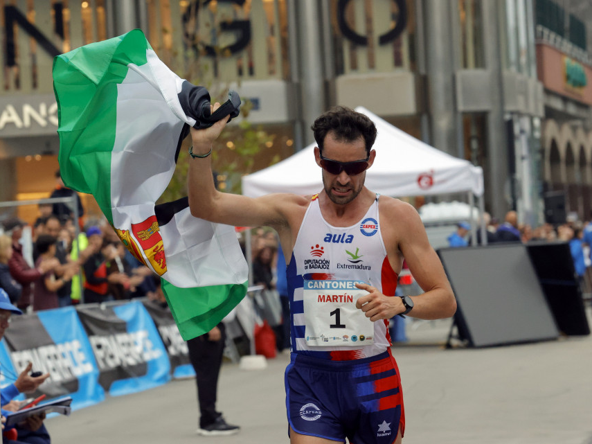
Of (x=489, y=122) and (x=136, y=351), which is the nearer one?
(x=136, y=351)

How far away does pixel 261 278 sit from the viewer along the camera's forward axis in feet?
106

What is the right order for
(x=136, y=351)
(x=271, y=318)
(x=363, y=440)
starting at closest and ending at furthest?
(x=363, y=440) → (x=136, y=351) → (x=271, y=318)

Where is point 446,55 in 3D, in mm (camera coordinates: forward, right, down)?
(65072, 4867, -5406)

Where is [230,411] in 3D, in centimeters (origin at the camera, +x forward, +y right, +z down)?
(2073, -67, 195)

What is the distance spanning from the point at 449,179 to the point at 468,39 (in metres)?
38.7

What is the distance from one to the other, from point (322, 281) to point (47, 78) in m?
55.7

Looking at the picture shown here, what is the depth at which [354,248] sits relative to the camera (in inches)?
341

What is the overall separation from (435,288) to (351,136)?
2.47ft

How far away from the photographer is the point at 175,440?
1767 cm

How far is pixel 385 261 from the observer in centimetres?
868

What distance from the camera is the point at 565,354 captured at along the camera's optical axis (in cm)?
2730

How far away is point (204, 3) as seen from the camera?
197ft

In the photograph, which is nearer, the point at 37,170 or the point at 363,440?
the point at 363,440

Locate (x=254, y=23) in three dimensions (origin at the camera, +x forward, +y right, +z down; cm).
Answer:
(6556, -136, -646)

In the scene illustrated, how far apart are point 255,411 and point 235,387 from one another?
12.9 ft

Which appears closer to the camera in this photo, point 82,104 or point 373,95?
point 82,104

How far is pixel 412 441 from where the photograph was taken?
16.2 meters

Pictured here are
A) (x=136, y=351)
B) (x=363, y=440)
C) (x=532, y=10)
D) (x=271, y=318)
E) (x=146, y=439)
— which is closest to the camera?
(x=363, y=440)

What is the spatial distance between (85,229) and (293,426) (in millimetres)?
21785

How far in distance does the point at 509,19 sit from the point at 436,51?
6.43 meters

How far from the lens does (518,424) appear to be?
57.3 ft

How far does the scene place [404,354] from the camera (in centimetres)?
2955
